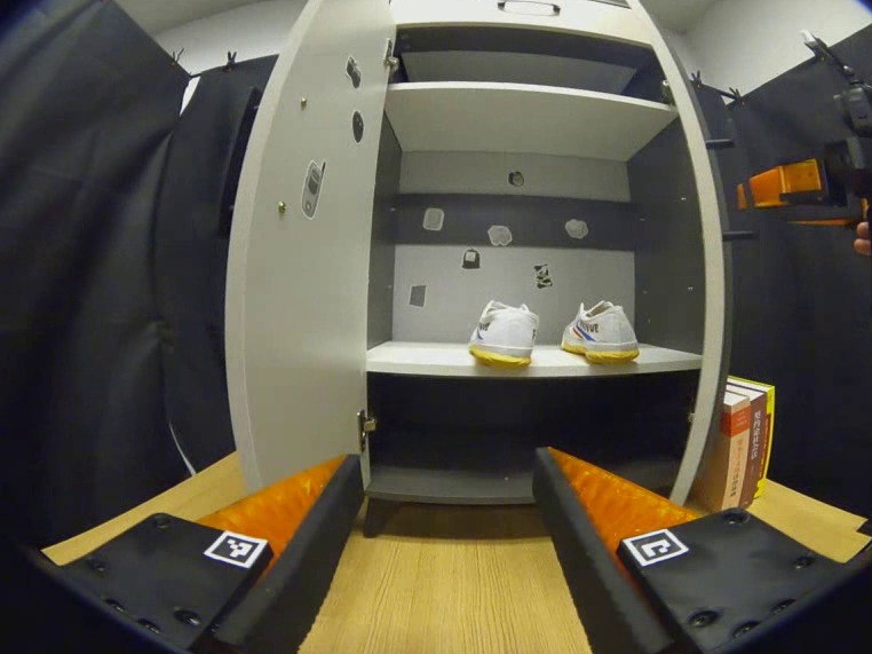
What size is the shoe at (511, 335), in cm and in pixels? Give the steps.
Physical size ≈ 7.0 cm
Edge pixels: (477, 328), (534, 341)
Size in the image = √((534 - 477)² + (341 - 328)²) = 58 px
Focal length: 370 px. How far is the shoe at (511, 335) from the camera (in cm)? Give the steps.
Depth = focal length · physical size / size in the image = 370 · 7.0 / 58 = 44.7 cm
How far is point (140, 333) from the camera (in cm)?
71.9
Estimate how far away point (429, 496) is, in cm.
40.6
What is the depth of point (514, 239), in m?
0.734
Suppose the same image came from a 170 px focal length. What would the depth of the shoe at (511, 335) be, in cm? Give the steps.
Depth = focal length · physical size / size in the image = 170 · 7.0 / 58 = 20.5 cm
